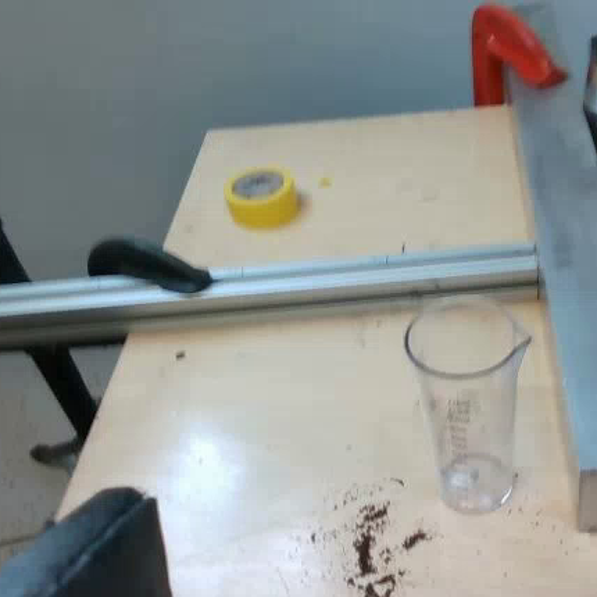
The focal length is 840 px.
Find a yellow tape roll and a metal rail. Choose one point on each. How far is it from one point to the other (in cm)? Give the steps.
Yellow tape roll: pixel (260, 195), depth ≈ 65.0 cm
Metal rail: pixel (82, 311), depth ≈ 56.8 cm
Gap across the image ≈ 14.0 cm
Depth gap = 65.0 − 56.8 = 8.2 cm
Total distance = √(gap across the image² + depth gap²) = √(14.0² + 8.2²) = 16.2 cm
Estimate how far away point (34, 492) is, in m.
1.421
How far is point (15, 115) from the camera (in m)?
0.913
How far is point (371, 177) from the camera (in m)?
0.695
